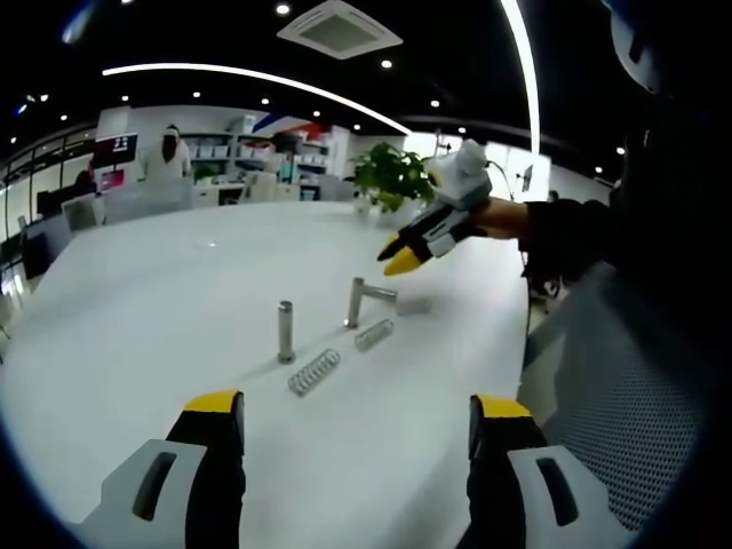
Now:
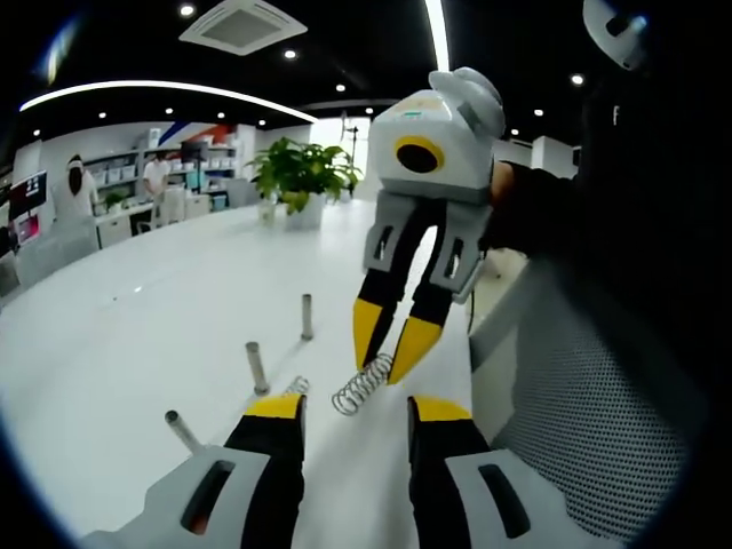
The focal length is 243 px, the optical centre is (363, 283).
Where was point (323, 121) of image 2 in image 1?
[416, 135]
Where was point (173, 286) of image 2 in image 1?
[271, 246]
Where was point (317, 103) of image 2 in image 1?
[411, 115]
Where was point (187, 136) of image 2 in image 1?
[282, 128]
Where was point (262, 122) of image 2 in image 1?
[357, 127]
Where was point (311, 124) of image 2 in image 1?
[405, 135]
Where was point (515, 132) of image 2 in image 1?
[598, 169]
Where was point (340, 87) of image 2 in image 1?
[434, 103]
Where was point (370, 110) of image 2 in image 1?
[462, 129]
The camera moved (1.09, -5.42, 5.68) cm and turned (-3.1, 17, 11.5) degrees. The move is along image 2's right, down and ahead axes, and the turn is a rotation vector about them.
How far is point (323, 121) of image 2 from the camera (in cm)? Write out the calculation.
In image 1: (416, 135)
Lens distortion: too large to triangulate
Depth by eye ≈ 483.3 cm
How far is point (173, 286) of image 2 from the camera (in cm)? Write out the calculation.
In image 1: (271, 246)
Lens distortion: too large to triangulate
Depth by eye ≈ 35.6 cm
